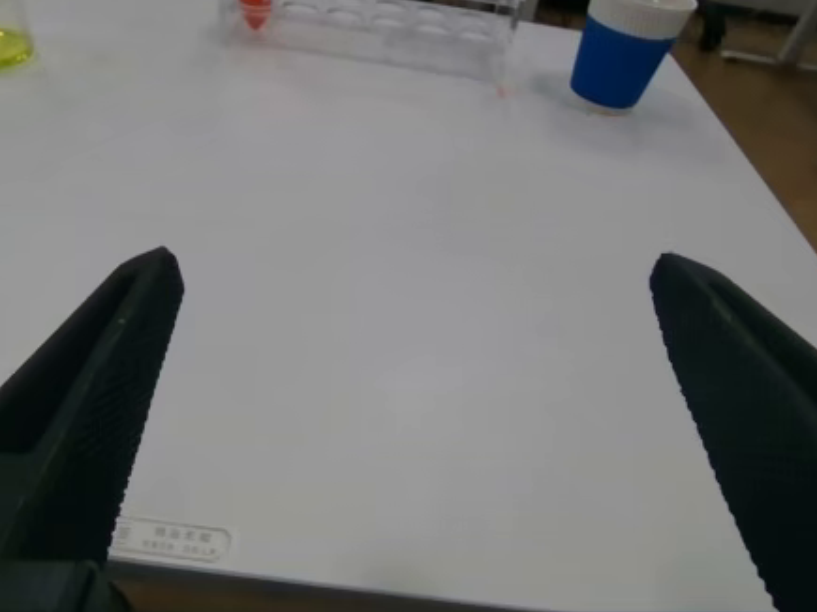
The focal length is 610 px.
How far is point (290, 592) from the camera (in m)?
0.214
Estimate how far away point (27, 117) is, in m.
0.394
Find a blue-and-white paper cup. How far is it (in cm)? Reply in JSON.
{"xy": [641, 8], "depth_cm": 44.1}
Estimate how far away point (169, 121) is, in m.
0.414
